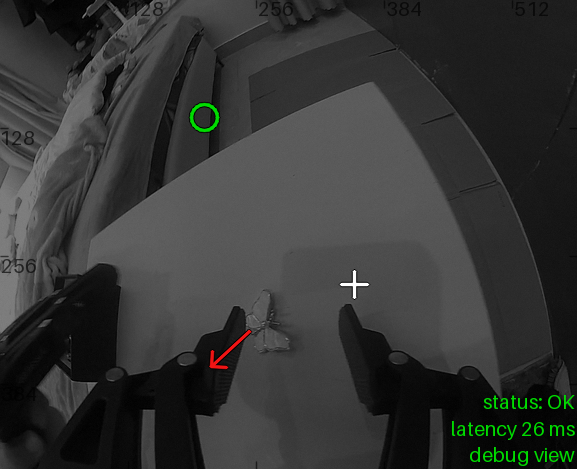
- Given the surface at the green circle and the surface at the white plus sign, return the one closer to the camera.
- the surface at the white plus sign
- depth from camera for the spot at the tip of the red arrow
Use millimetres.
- around 72 millimetres
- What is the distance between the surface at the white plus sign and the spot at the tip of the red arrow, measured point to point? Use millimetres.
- around 97 millimetres
